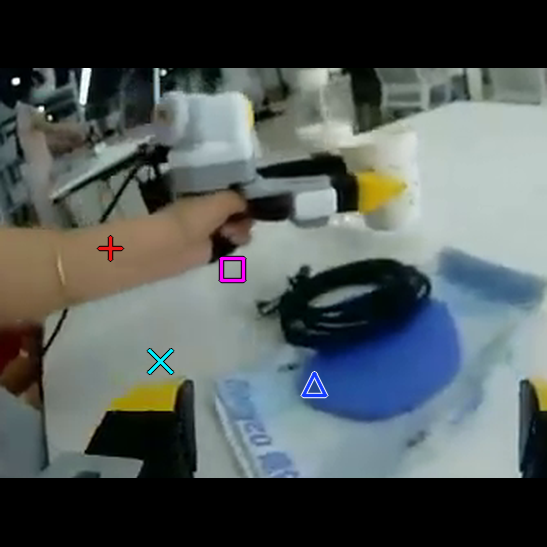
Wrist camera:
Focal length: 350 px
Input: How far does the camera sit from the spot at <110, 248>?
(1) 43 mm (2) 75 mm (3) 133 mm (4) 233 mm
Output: 4
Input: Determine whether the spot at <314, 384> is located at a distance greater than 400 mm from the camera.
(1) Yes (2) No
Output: 2
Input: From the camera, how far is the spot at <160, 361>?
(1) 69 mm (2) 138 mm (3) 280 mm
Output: 3
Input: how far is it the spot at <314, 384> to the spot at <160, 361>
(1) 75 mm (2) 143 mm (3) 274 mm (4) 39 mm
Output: 2
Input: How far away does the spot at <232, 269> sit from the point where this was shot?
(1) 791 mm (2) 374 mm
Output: 2
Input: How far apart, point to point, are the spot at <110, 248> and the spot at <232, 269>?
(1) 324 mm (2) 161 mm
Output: 2
